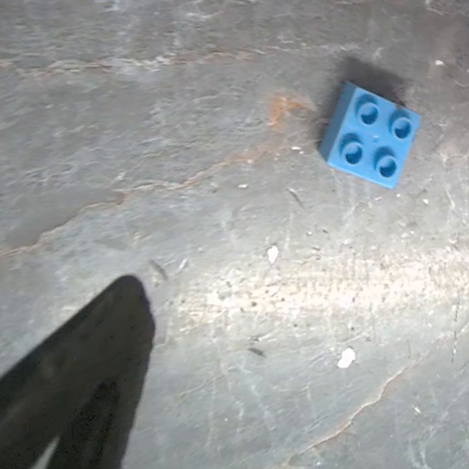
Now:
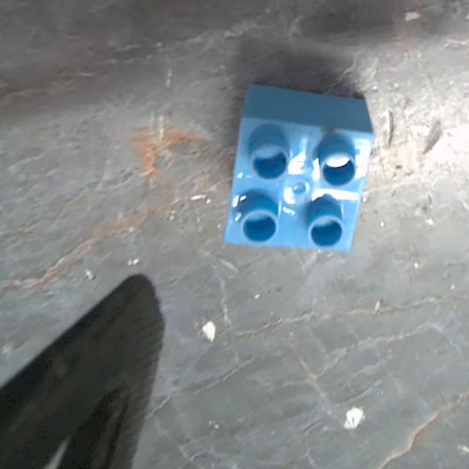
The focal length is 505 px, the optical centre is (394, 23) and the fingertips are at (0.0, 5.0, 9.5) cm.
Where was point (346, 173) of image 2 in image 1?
[404, 134]
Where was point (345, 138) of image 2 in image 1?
[407, 114]
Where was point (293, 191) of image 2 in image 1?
[373, 139]
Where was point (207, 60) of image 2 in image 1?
[326, 60]
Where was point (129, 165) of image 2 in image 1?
[263, 115]
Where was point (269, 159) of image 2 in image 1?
[367, 115]
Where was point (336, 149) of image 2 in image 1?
[401, 119]
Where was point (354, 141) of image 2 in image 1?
[411, 118]
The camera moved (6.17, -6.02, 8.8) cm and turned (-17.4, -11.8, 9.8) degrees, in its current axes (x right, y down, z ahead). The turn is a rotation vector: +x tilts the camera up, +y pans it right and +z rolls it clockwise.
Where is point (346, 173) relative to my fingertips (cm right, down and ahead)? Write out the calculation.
Match in image 1: (404, 134)
Lens distortion: small
Without the rotation = (404, 134) rotated by (17.4, 11.8, -9.8) degrees = (515, -33)
Parallax in y = -33 - 173 = -206 px
Pixels from centre = -33 - 23 = -56 px
Depth = (focal length * move down - pixels from centre * move ahead) / parallax = (505 * (-6.02) - (-56) * 8.8) / (-206) = (-3040.1 - (-492.8)) / (-206) = -2547.3 / (-206) = 12.4 cm
Right of the camera ~ -1.2 cm
Down from the camera ~ 3.5 cm
Offset = (right, down, depth) - fingertips = (-1.2, 3.5, 12.4) - (0.0, 5.0, 9.5) = (-1.2, -1.5, 2.9) cm
Between the fingers? no
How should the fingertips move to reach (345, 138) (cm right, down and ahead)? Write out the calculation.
Match in image 1: (407, 114)
Lens distortion: small
Without the rotation = (407, 114) rotated by (17.4, 11.8, -9.8) degrees = (515, -53)
Parallax in y = -53 - 138 = -191 px
Pixels from centre = -53 - 23 = -76 px
Depth = (focal length * move down - pixels from centre * move ahead) / parallax = (505 * (-6.02) - (-76) * 8.8) / (-191) = (-3040.1 - (-668.8)) / (-191) = -2371.3 / (-191) = 12.4 cm
Right of the camera ~ -1.2 cm
Down from the camera ~ 2.6 cm
Offset = (right, down, depth) - fingertips = (-1.2, 2.6, 12.4) - (0.0, 5.0, 9.5) = (-1.2, -2.4, 2.9) cm
Between the fingers? no
